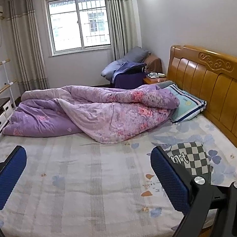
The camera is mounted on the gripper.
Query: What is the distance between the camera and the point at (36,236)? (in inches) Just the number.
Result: 19.9
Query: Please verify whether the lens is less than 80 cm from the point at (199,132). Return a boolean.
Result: False
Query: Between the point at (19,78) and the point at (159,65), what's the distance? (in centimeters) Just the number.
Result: 297.8
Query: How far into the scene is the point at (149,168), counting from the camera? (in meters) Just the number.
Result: 0.947
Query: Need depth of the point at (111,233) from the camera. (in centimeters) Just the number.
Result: 58.6
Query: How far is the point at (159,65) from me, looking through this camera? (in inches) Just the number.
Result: 100.8
